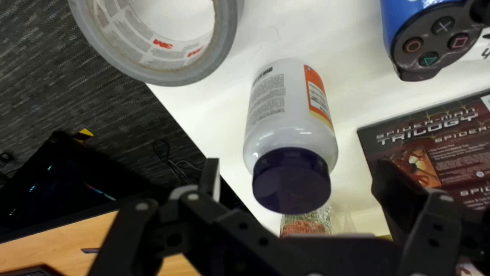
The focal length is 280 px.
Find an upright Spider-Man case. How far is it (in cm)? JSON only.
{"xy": [432, 153], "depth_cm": 22.3}
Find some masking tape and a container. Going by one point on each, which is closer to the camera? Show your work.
Masking tape: at (180, 74), depth ≈ 19.9 cm
Container: at (287, 111), depth ≈ 17.1 cm
Comparison: 17.1 < 19.9
Answer: container
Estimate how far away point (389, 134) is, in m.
0.248
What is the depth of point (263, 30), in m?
0.218
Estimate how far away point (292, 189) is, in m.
0.164
